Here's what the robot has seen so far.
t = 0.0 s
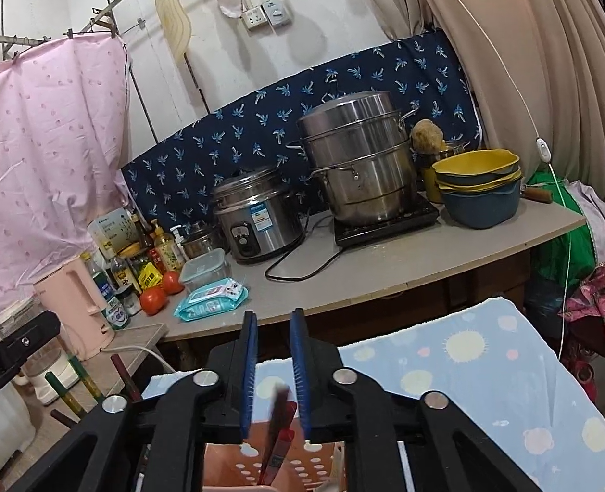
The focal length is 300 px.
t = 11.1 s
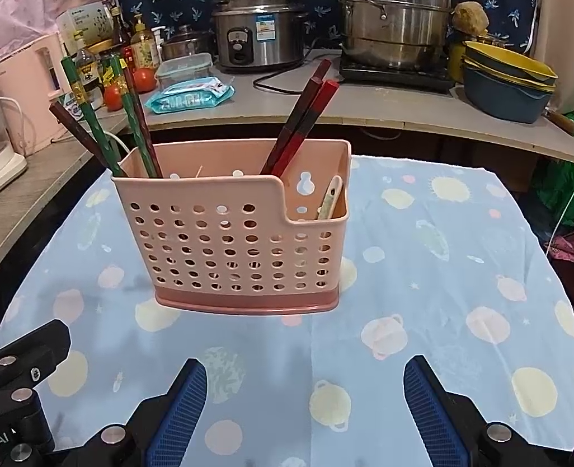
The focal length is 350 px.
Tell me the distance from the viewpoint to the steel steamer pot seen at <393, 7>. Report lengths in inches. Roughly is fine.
25 inches
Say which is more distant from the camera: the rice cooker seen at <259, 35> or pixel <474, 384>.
the rice cooker seen at <259, 35>
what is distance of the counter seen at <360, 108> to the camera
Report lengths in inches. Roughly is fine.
26 inches
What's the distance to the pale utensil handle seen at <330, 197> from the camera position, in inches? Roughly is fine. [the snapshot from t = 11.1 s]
12 inches
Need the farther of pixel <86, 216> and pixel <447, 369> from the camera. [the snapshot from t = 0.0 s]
pixel <86, 216>
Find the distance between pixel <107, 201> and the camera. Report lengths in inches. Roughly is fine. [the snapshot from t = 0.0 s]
42 inches
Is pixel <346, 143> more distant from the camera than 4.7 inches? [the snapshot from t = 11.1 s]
yep
